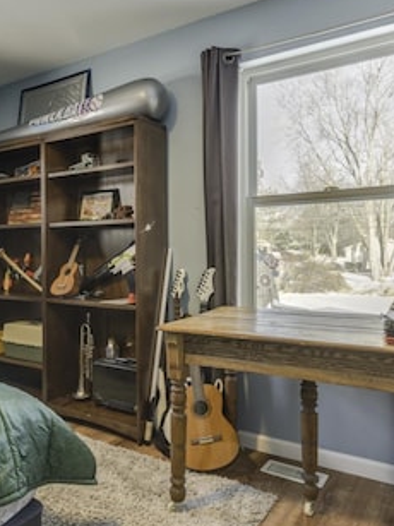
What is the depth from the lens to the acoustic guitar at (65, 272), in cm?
297.9
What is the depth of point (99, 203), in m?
3.020
